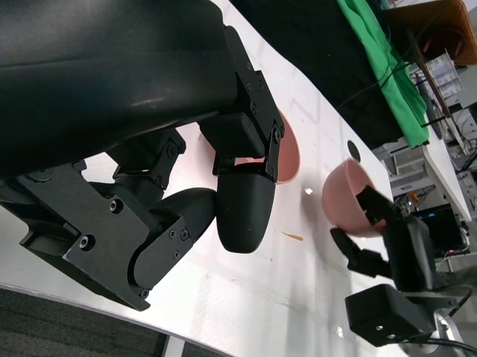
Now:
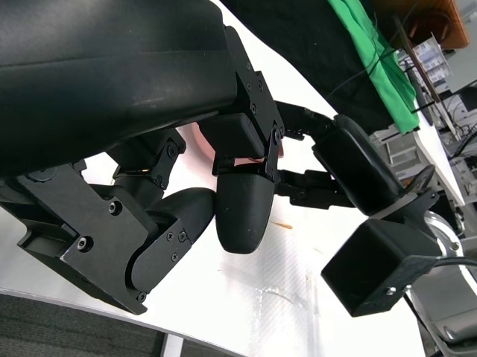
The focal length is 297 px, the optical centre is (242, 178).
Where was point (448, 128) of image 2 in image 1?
[456, 141]
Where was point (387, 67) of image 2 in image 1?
[399, 80]
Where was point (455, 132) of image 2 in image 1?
[463, 146]
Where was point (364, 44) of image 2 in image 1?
[377, 57]
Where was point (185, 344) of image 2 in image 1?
[186, 347]
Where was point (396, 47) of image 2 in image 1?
[409, 61]
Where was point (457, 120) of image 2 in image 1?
[466, 133]
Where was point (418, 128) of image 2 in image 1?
[427, 142]
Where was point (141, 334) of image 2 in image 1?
[144, 335]
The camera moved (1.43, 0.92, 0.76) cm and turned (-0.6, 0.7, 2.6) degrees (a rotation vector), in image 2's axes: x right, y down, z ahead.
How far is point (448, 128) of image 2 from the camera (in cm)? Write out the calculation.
Match in image 1: (456, 141)
Lens distortion: small
Without the rotation = (456, 141) rotated by (0.6, -0.7, -2.6) degrees = (449, 129)
Shift in x = 449 - 448 = 1 px, too small to triangulate
Depth by eye ≈ 258.0 cm
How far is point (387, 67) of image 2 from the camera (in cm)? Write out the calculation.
Match in image 1: (399, 80)
Lens distortion: small
Without the rotation = (399, 80) rotated by (0.6, -0.7, -2.6) degrees = (390, 70)
Shift in x = 390 - 387 = 3 px, too small to triangulate
Depth by eye ≈ 96.1 cm
